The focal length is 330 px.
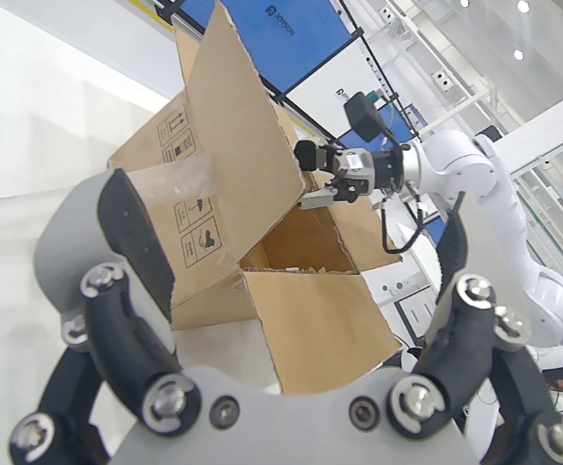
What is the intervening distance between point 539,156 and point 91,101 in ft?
22.22

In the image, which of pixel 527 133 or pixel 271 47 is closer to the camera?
pixel 271 47

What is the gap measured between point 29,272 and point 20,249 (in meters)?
0.02

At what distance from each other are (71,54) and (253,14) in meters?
2.44

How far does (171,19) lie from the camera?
229.3 cm

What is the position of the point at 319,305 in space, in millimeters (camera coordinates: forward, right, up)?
(374, 42, -78)

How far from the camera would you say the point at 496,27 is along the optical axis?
567.0 centimetres

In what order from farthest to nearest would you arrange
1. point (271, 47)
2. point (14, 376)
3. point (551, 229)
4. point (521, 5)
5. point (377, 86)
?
point (551, 229) > point (521, 5) > point (377, 86) > point (271, 47) > point (14, 376)

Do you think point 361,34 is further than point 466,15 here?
No

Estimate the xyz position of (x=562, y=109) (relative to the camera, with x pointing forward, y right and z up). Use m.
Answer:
(5.034, 4.798, 2.050)

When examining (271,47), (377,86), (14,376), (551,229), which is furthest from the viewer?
(551,229)

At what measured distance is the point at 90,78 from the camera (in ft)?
1.60

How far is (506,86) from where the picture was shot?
18.894 feet

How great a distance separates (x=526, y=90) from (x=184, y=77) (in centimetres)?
752.9

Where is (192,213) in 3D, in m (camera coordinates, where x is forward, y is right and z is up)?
(0.335, -0.088, 0.019)

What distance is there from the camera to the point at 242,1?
230.0 cm

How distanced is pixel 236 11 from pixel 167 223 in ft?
8.69

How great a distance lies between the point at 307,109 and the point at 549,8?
17.271 ft

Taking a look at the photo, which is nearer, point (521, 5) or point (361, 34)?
point (361, 34)

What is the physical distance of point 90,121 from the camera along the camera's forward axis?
1.487 ft

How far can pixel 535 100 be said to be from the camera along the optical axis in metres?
5.60

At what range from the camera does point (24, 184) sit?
13.64 inches

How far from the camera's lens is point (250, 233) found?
11.09 inches
